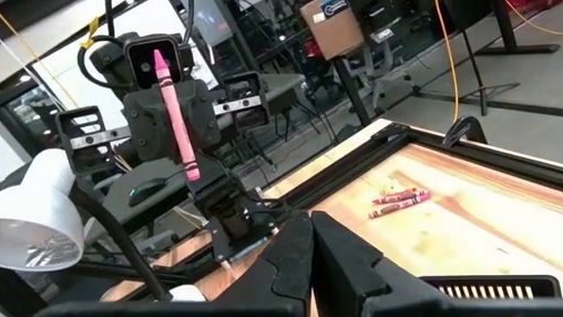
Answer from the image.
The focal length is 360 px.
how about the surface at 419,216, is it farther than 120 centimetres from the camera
No

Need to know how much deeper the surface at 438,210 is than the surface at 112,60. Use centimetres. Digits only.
12.1

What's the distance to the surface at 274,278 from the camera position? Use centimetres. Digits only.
6.3

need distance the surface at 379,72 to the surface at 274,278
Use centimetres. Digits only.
345.2

